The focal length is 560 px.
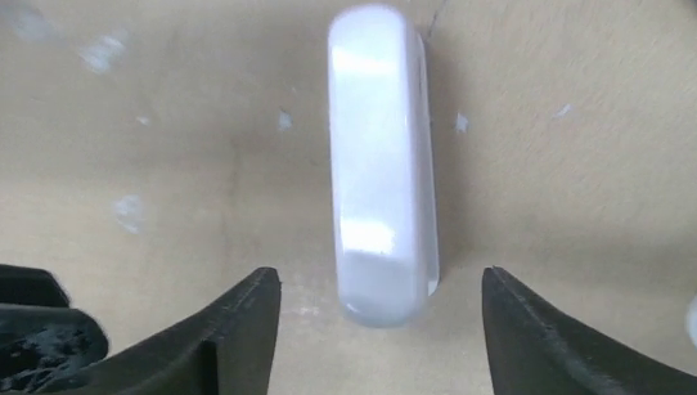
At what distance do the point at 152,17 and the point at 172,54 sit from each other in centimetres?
1.8

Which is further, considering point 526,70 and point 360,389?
point 360,389

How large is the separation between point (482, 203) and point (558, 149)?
1.35 inches

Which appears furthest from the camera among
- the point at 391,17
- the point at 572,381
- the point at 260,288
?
the point at 391,17

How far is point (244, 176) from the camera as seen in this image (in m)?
0.24

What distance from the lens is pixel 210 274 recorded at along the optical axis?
0.813ft

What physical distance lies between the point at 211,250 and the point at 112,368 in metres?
0.17

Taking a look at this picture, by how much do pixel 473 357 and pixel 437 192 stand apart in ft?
0.22

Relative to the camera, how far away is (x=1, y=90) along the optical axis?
0.872ft

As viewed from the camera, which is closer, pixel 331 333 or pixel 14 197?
pixel 331 333

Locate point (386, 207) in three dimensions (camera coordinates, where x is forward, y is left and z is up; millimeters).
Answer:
(176, -12, -3)

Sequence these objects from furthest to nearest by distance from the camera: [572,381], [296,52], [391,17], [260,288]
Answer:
[296,52] > [391,17] > [260,288] > [572,381]

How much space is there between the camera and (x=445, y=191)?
0.22 meters

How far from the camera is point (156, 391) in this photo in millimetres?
71

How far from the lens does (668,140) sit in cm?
19.2

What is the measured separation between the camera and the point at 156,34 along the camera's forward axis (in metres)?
0.24

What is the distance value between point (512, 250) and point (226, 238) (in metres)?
0.12

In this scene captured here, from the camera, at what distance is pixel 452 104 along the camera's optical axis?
21.2cm

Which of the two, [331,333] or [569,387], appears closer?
[569,387]

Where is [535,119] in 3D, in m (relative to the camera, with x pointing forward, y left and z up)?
(0.204, -0.069, 0.029)

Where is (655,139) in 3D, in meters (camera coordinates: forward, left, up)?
(0.194, -0.110, 0.021)

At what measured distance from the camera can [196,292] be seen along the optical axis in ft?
0.82

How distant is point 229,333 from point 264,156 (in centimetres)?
14.1
